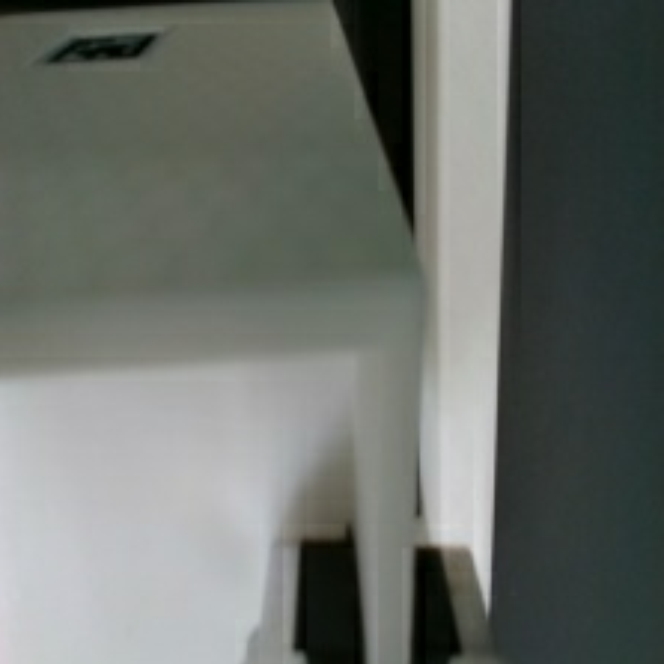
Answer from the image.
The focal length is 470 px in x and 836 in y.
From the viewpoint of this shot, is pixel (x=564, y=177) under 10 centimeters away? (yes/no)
no
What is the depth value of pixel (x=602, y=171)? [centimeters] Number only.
17.7
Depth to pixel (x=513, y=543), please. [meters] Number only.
0.220
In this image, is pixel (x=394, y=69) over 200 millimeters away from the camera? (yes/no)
no
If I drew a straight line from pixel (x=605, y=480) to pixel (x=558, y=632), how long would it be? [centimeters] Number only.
5.3
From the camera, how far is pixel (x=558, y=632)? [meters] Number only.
0.238
